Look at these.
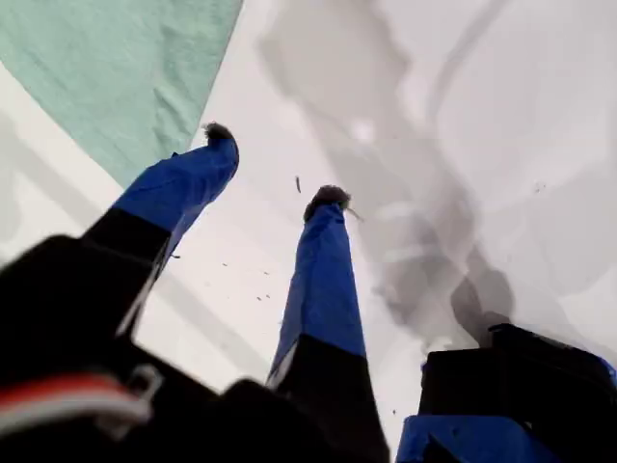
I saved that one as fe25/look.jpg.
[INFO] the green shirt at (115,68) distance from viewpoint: 27.9 centimetres.
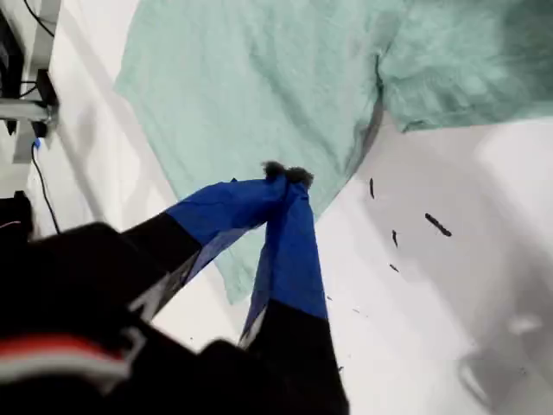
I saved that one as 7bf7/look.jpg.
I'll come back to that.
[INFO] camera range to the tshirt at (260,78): 27.2 centimetres.
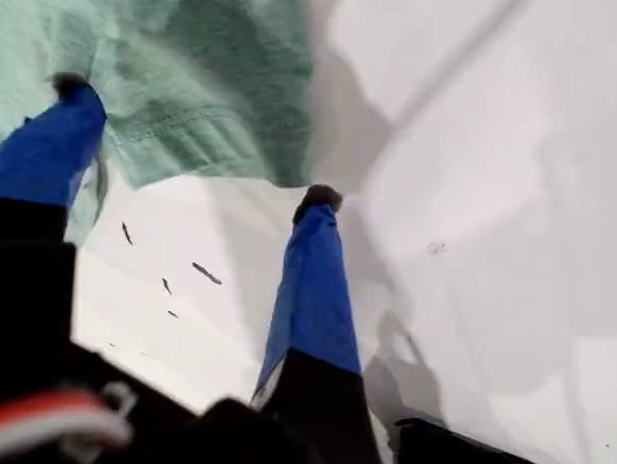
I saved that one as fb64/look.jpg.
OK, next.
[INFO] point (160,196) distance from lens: 19.6 centimetres.
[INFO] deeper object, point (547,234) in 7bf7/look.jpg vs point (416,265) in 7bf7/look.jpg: Point (416,265) in 7bf7/look.jpg.
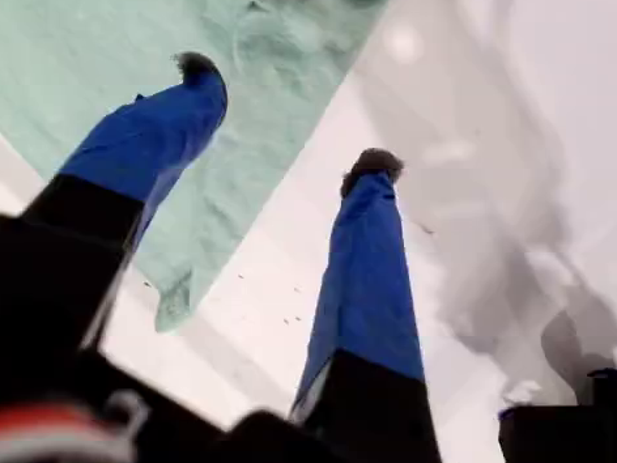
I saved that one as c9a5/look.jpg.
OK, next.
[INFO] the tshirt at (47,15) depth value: 28.9 centimetres.
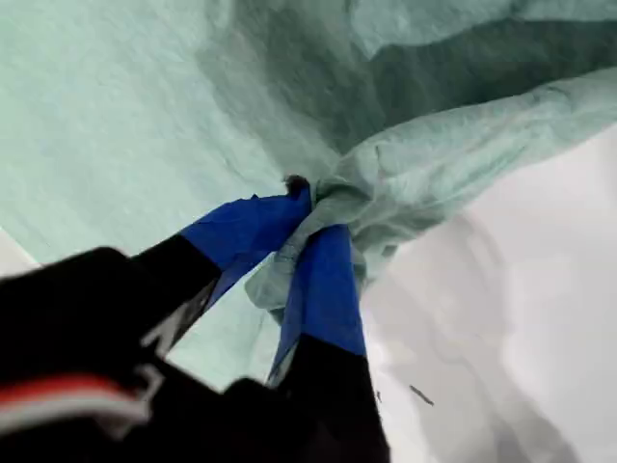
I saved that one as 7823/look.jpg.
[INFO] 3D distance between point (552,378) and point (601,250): 6.6 centimetres.
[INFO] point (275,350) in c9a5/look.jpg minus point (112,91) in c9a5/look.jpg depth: 5.8 centimetres.
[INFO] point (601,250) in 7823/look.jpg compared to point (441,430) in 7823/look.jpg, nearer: Point (601,250) in 7823/look.jpg.
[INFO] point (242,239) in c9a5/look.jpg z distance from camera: 31.7 centimetres.
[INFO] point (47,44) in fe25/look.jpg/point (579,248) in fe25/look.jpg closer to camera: Point (579,248) in fe25/look.jpg.
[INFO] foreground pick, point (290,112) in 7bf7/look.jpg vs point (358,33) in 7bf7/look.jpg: Point (358,33) in 7bf7/look.jpg.
